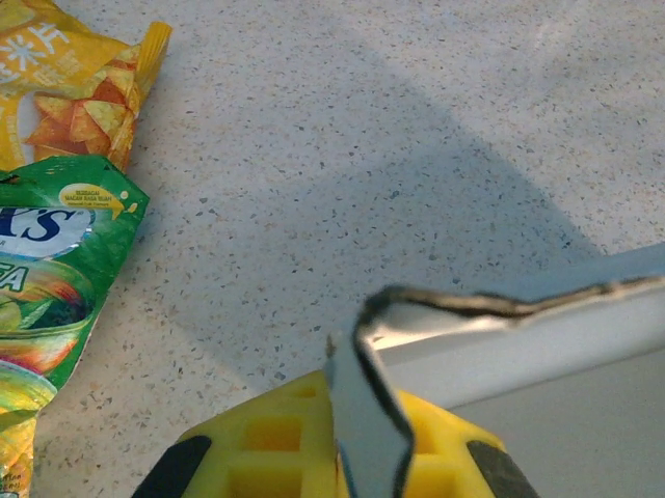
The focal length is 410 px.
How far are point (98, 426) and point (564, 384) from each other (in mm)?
217

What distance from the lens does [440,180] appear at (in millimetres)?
245

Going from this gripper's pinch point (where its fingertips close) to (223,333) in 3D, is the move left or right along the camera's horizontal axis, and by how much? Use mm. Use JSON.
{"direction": "left", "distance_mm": 52}

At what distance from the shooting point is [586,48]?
323mm

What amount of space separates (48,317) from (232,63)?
0.204 metres

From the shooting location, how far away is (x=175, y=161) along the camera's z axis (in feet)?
0.773

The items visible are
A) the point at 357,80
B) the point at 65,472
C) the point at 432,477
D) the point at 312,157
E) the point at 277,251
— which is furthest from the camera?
the point at 357,80

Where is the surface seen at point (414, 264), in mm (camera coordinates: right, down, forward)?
(44, 8, 216)

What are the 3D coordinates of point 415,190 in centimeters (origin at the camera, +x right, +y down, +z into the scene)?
(4.9, -3.4, 24.0)

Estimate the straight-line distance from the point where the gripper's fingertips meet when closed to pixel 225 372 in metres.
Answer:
0.104

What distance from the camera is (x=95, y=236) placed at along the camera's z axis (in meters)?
0.175

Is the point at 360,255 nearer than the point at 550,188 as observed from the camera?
Yes

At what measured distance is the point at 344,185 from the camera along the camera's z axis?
237 millimetres

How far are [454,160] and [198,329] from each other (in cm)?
18.0

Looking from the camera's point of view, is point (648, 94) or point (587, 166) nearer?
point (587, 166)

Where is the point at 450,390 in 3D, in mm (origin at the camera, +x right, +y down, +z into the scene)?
(56, 67, 191)

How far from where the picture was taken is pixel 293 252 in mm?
214

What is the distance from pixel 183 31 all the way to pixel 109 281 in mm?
210

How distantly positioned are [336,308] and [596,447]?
135mm

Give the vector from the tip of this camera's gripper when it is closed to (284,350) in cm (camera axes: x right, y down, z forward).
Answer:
(-2.4, 1.3, 9.6)

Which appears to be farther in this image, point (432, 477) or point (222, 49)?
point (222, 49)

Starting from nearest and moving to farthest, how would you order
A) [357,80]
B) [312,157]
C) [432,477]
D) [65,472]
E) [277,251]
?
1. [432,477]
2. [65,472]
3. [277,251]
4. [312,157]
5. [357,80]

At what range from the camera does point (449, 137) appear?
263 millimetres

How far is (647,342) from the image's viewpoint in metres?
0.211

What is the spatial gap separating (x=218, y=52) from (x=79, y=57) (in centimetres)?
9.0

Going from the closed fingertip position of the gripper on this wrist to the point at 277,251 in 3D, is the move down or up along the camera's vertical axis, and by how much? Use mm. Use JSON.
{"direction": "up", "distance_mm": 33}

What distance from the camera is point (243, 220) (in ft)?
0.724
